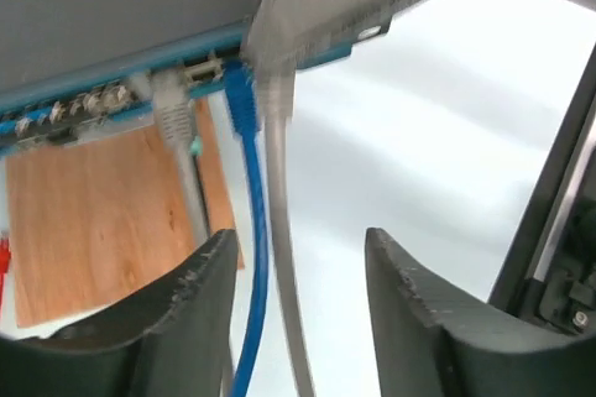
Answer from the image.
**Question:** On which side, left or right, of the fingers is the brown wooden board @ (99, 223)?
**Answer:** Left.

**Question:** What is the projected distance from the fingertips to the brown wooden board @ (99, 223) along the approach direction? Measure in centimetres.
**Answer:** About 19.6 centimetres.

